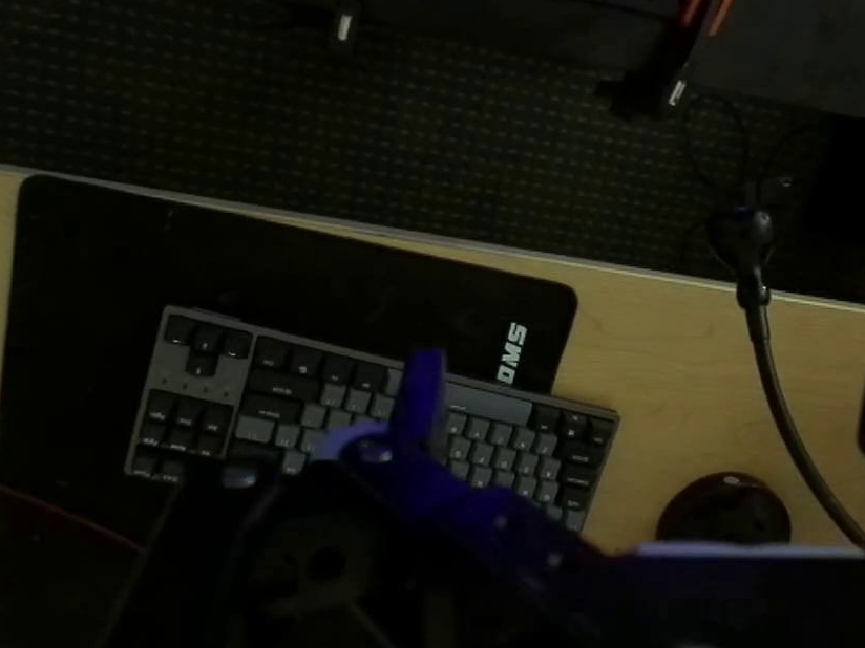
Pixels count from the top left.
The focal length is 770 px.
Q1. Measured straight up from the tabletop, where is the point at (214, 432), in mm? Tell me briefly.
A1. Its height is 29 mm.

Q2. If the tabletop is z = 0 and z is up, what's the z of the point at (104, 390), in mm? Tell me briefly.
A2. Its height is 0 mm.

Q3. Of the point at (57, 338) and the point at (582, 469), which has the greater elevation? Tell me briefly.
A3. It's the point at (582, 469).

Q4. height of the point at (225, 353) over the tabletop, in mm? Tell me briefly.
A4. It's 20 mm up.

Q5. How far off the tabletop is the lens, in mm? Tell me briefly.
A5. The camera is at 567 mm.

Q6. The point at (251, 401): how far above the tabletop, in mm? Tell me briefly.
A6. Its height is 25 mm.

